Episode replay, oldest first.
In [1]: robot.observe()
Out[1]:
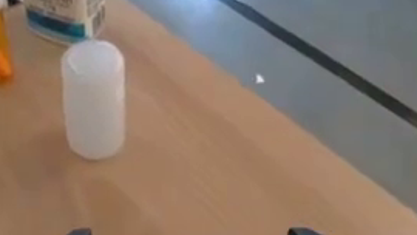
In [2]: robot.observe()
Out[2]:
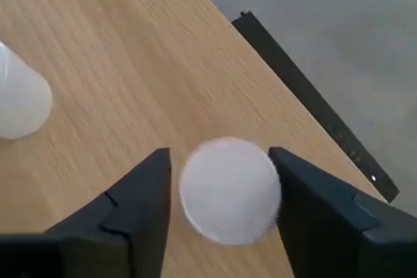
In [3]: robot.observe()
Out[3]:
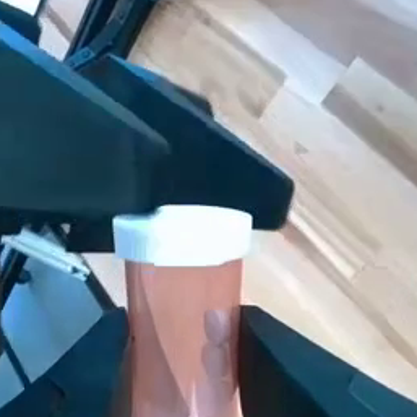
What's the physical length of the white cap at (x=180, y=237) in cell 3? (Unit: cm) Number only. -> 2.5
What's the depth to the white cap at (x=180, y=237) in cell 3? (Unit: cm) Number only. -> 9.3
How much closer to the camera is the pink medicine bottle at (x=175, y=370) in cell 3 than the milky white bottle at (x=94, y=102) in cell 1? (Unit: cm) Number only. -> 15.9
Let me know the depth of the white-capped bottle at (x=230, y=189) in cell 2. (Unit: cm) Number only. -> 8.5
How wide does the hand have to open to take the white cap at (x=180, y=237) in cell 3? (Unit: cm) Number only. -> 1.1
